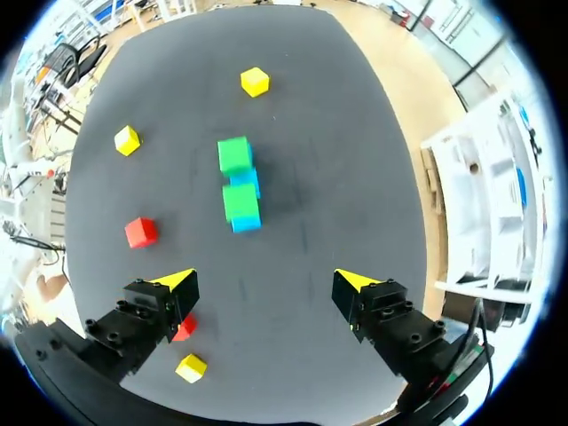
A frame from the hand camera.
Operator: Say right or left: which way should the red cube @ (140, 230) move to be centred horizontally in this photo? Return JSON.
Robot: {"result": "right"}
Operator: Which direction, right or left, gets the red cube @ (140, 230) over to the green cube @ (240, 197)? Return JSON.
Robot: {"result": "right"}
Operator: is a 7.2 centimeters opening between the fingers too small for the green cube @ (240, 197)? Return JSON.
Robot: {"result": false}
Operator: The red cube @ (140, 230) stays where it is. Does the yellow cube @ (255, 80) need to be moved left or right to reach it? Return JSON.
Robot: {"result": "left"}
